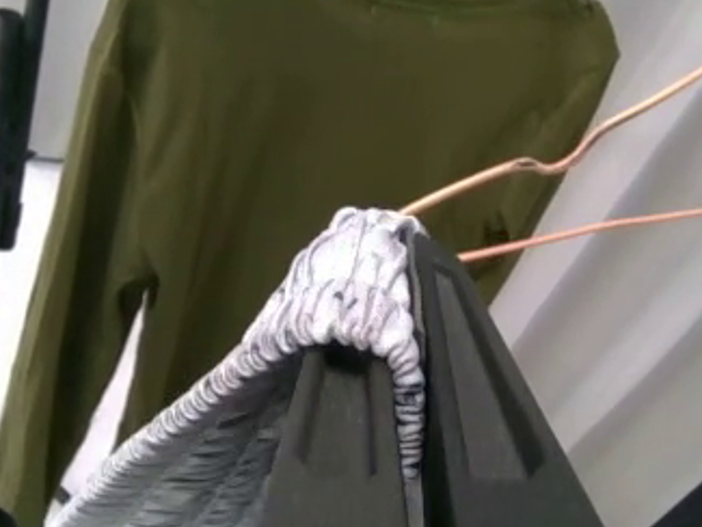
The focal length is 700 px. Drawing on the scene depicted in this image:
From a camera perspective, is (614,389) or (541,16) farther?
(614,389)

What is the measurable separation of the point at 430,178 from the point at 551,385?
0.732 metres

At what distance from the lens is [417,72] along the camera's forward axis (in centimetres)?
47.4

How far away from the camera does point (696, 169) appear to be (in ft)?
3.139

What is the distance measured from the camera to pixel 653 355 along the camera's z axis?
3.444 ft

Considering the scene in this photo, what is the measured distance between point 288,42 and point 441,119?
0.410 feet

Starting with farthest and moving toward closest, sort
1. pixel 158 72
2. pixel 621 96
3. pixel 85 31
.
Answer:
1. pixel 85 31
2. pixel 621 96
3. pixel 158 72

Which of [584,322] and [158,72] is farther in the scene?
[584,322]

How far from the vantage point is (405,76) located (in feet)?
1.550

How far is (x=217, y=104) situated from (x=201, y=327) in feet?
0.616

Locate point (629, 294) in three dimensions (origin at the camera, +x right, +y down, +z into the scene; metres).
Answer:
(0.417, 0.048, 1.055)

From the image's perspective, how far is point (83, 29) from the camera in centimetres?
148.7

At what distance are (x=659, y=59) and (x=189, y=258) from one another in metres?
0.733

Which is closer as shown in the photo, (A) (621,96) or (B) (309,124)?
(B) (309,124)

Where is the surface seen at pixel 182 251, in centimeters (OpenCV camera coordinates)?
(-12.0, -0.8, 49.3)

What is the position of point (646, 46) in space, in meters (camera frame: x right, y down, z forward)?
(0.392, -0.288, 0.938)

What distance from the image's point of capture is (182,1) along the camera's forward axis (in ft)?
1.348

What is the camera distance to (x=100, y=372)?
54.2cm

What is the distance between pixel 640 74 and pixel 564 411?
538 millimetres

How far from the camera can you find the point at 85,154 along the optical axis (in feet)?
1.433

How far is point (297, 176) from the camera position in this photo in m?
0.497

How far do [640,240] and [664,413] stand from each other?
0.305 metres

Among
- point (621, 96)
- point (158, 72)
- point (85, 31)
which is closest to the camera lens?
point (158, 72)
